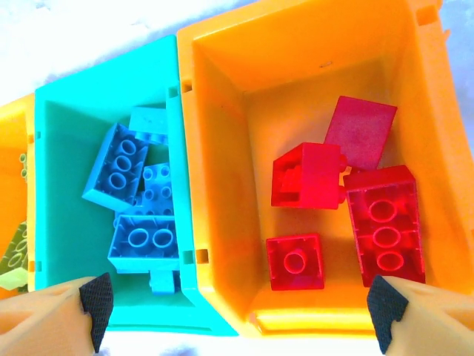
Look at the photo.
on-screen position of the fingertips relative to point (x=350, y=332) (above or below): above
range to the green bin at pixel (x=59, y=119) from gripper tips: 19.3 centimetres
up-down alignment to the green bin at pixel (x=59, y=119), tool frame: up 2.2 centimetres
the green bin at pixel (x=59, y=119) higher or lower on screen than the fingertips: higher
